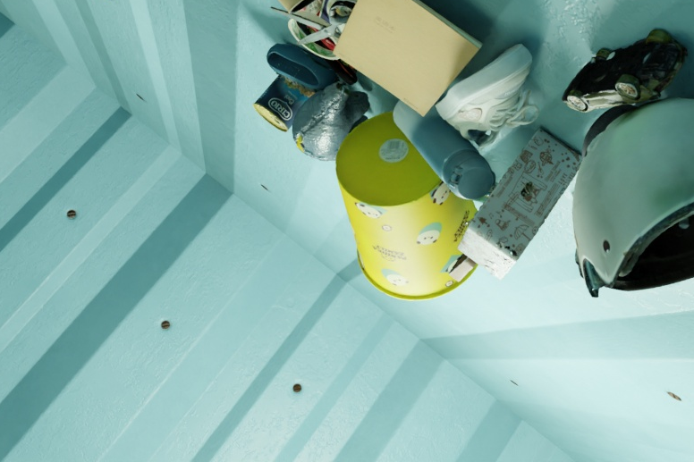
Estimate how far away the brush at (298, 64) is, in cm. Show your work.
Edge pixels: (269, 48), (338, 81)
True size parallel to the image plane ≈ 12.6 cm
Apparent size = √((338 − 269)² + (81 − 48)²) = 76 px
Focal length ≈ 820 px
Distance from the camera = focal length × true size ÷ apparent size = 820 × 12.6 ÷ 76 = 135.9 cm
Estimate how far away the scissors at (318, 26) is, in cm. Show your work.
Edge pixels: (274, 10), (347, 18)
True size parallel to the image plane ≈ 9.7 cm
Apparent size = √((347 − 274)² + (18 − 10)²) = 73 px
Distance from the camera = focal length × true size ÷ apparent size = 820 × 9.7 ÷ 73 = 109.0 cm
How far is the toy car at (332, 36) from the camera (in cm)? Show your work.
Edge pixels: (346, 17), (346, 65)
True size parallel to the image plane ≈ 6.8 cm
Apparent size = 65 − 17 = 48 px
Distance from the camera = focal length × true size ÷ apparent size = 820 × 6.8 ÷ 48 = 116.2 cm
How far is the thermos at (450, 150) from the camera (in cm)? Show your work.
Edge pixels: (399, 101), (486, 196)
True size parallel to the image plane ≈ 17.9 cm
Apparent size = √((486 − 399)² + (196 − 101)²) = 129 px
Distance from the camera = focal length × true size ÷ apparent size = 820 × 17.9 ÷ 129 = 113.8 cm
